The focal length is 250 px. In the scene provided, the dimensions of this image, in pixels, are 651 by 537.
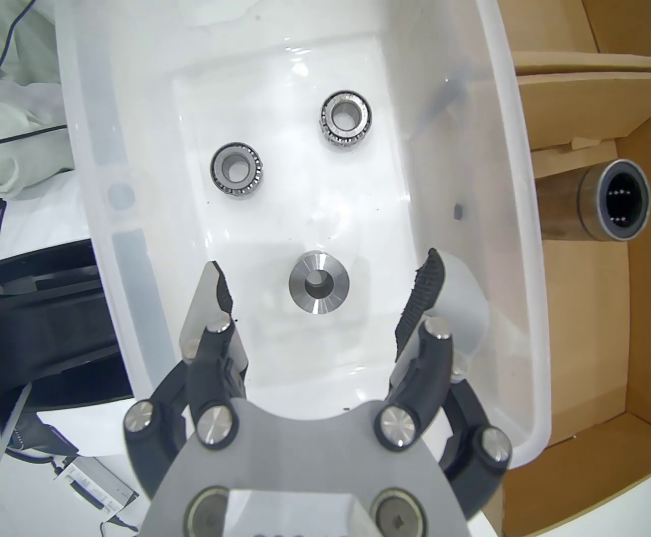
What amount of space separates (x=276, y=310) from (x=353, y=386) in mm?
95

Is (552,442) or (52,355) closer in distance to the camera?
(552,442)

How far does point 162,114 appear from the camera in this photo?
0.607 feet

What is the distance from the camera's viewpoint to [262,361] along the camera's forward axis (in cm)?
20.6

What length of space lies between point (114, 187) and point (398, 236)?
18.4 cm

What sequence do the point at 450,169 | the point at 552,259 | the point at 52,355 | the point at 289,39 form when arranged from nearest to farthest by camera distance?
the point at 450,169 → the point at 289,39 → the point at 552,259 → the point at 52,355

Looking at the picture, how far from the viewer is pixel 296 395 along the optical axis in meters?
0.210

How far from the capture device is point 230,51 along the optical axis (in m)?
0.176

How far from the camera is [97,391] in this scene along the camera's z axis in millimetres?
451

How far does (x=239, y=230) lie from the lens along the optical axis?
0.195m

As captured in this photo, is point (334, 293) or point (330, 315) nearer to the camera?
point (334, 293)

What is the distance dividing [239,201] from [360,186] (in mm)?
97

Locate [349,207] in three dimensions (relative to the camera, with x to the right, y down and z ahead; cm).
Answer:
(2.5, -4.2, 19.5)

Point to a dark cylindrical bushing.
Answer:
(600, 201)

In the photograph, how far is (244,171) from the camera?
0.184 metres

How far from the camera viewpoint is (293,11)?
0.153 metres

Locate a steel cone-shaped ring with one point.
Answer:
[319, 282]

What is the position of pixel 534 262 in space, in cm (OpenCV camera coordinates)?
(9.8, 0.1, 10.4)

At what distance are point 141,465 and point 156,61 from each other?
0.791ft
